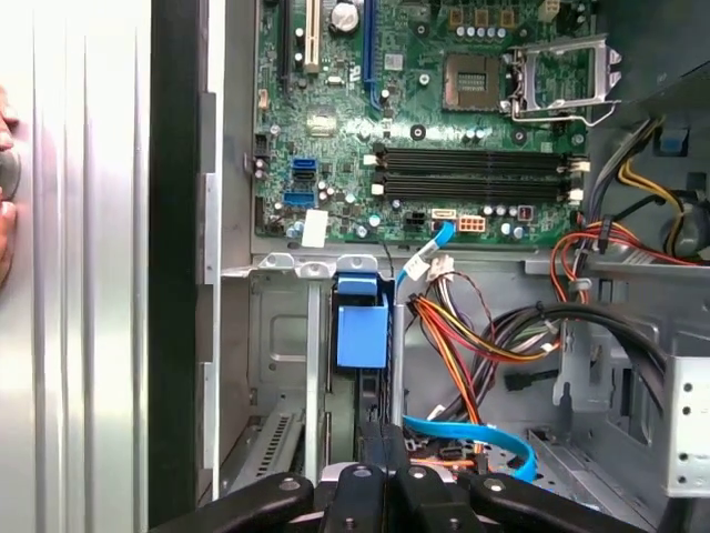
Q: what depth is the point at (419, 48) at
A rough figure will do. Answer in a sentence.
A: The point at (419, 48) lies at roughly 13 inches from the camera.
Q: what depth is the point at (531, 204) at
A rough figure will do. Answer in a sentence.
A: The point at (531, 204) lies at roughly 13 inches from the camera.
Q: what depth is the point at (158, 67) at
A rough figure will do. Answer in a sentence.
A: The point at (158, 67) lies at roughly 7 inches from the camera.
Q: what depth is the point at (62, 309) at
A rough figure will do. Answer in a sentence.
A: The point at (62, 309) lies at roughly 14 inches from the camera.
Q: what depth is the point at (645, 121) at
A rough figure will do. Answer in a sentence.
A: The point at (645, 121) lies at roughly 12 inches from the camera.
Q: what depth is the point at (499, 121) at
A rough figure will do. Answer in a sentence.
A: The point at (499, 121) lies at roughly 13 inches from the camera.
